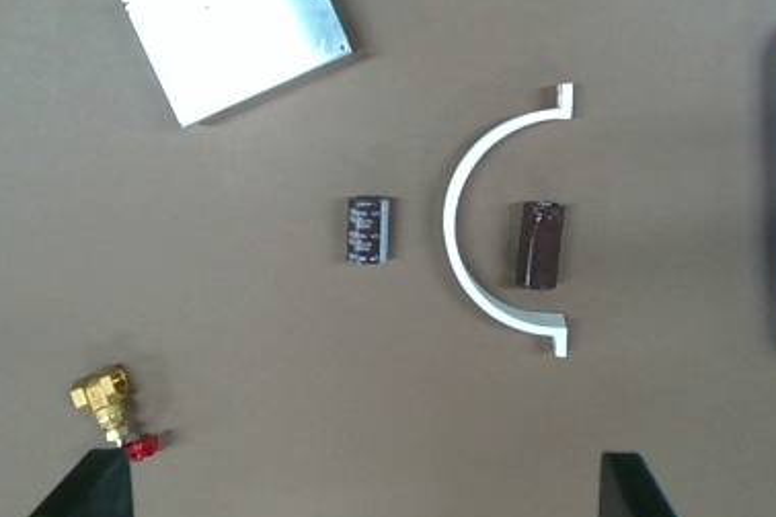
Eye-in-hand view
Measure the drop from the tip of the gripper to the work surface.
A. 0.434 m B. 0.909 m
A.
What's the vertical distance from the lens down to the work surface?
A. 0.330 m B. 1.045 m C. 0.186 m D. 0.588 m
D.
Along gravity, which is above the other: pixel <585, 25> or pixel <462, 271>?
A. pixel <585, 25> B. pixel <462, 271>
B.
